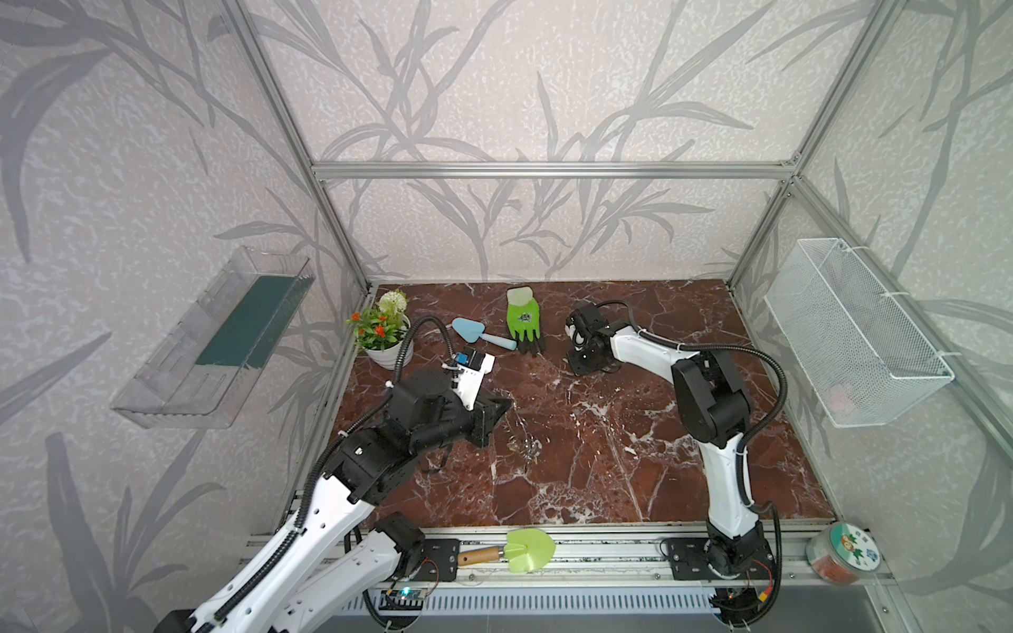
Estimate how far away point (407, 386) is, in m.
0.50
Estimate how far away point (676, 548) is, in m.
0.76
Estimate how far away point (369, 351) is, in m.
0.94
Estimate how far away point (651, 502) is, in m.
0.82
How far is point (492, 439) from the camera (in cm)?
91.0
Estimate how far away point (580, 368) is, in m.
0.93
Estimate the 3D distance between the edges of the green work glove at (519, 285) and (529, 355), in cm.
24.2
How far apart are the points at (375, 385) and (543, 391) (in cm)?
43.3
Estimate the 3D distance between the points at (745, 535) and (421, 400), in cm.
57.5
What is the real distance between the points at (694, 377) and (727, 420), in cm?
7.9
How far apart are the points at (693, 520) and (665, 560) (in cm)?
10.2
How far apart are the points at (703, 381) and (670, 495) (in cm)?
39.5
